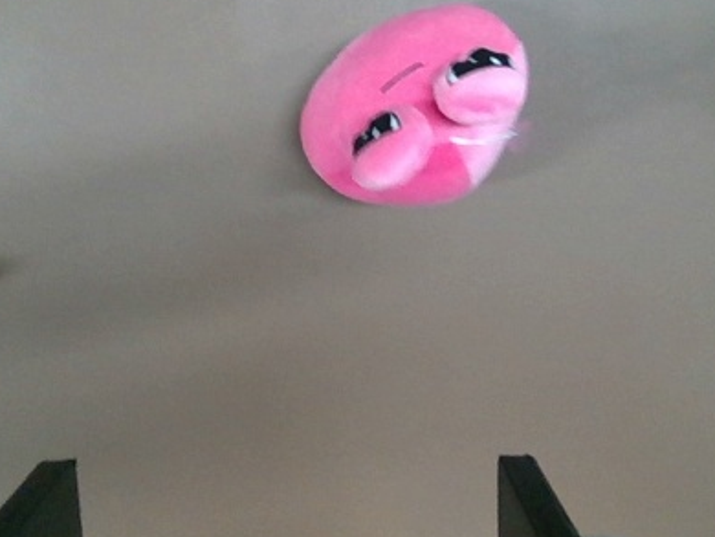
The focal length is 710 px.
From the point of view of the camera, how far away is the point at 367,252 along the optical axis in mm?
678

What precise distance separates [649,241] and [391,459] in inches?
13.21

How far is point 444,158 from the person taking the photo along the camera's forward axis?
0.495 metres

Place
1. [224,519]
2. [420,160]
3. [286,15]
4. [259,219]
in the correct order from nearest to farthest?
[420,160] → [286,15] → [259,219] → [224,519]

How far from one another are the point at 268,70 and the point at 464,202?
8.53 inches

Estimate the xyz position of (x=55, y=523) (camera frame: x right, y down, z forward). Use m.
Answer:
(-0.059, 0.050, 0.140)

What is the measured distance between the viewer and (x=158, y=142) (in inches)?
25.49

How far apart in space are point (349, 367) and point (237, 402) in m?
0.121

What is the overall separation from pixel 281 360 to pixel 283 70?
0.284 m

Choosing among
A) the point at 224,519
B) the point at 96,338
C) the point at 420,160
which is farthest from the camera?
the point at 224,519

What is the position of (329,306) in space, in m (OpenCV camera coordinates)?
(-0.028, 0.036, 0.697)

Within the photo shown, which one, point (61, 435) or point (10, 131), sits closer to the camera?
point (10, 131)

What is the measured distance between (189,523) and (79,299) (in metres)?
0.273

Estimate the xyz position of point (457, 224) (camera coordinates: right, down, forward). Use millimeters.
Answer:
(93, -42, 668)

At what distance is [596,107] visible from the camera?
0.630 meters

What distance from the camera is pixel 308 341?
70.9 cm

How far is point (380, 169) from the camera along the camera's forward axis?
453mm

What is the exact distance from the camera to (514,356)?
2.328 ft

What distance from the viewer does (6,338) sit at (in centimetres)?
71.5

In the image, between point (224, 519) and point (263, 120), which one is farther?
point (224, 519)

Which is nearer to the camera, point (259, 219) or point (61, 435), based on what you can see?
point (259, 219)

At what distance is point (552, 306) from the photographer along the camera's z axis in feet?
2.271

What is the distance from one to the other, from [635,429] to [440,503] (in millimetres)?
212
